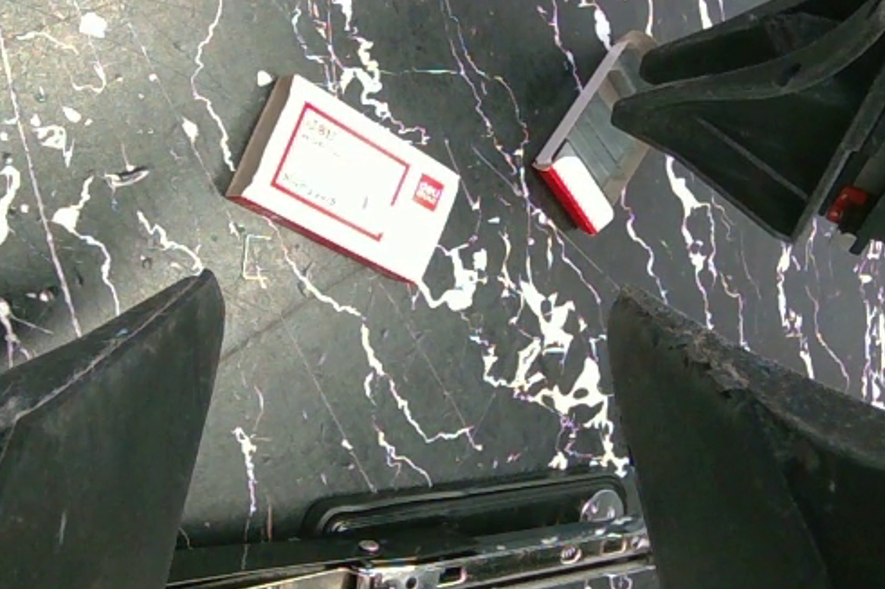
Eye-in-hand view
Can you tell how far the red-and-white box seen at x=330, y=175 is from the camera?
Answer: The depth is 23.0 cm.
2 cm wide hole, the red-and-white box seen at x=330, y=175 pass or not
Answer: No
